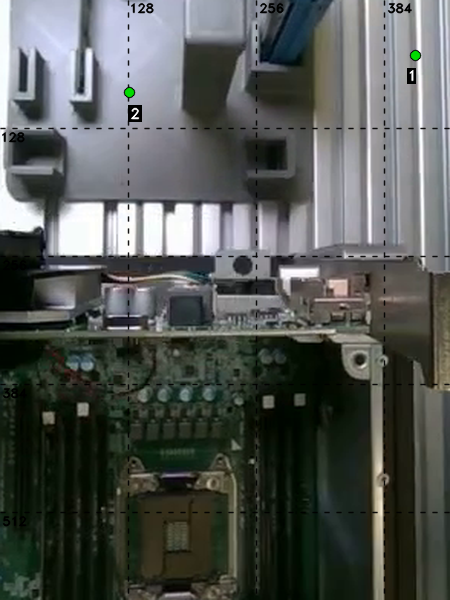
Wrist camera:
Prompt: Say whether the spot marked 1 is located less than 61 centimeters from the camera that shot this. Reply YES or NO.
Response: YES

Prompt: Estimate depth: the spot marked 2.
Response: About 41 centimeters from the camera.

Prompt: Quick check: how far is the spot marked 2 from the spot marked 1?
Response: About 21 centimeters, straight-line.

